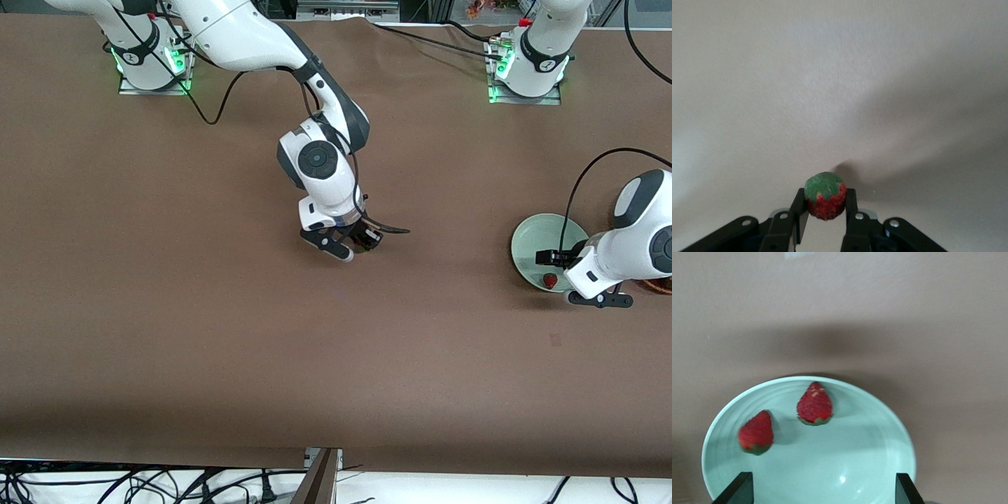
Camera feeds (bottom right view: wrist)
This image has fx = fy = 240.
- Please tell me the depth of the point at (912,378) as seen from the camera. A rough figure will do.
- 22 centimeters, roughly.
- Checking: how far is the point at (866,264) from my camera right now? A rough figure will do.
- I'd estimate 19 centimeters.
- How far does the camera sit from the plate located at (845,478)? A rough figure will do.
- The depth is 25 centimeters.
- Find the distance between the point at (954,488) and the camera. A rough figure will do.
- Somewhere near 26 centimeters.
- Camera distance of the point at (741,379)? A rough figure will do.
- Approximately 22 centimeters.
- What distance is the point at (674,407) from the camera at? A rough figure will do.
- Approximately 23 centimeters.
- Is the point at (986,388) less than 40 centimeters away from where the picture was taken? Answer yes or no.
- yes
